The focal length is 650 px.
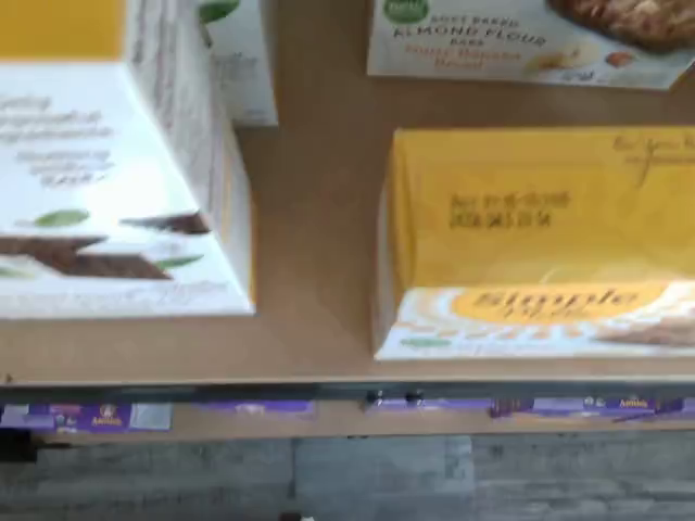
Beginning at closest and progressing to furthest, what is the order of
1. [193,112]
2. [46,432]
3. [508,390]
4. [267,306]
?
1. [193,112]
2. [267,306]
3. [508,390]
4. [46,432]

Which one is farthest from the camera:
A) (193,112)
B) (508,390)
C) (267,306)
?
(508,390)

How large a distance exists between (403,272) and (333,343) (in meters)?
0.13

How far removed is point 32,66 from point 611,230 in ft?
0.44

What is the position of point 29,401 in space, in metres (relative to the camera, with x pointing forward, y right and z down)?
(0.329, -0.163, 0.064)

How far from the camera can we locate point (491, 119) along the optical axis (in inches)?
12.76

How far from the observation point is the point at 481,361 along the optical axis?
29.1 centimetres

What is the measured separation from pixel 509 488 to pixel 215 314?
795 millimetres

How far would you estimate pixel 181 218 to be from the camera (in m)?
0.17

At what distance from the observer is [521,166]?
0.17m

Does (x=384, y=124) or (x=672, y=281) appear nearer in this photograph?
(x=672, y=281)

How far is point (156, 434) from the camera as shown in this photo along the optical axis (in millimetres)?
906

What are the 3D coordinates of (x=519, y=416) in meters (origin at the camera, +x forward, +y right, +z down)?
(0.853, 0.211, 0.187)

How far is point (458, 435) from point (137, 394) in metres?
0.73

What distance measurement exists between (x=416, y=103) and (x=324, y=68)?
49mm

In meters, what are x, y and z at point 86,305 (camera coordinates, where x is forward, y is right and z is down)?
(0.263, -0.108, 0.013)

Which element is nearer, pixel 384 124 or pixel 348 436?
pixel 384 124

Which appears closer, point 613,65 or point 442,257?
point 442,257

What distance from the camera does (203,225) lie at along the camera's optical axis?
18.1 cm

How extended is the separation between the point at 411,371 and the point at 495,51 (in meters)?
0.15

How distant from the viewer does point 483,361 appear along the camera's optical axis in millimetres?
291

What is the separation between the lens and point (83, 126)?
0.13 metres

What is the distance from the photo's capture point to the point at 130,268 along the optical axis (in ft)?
0.70
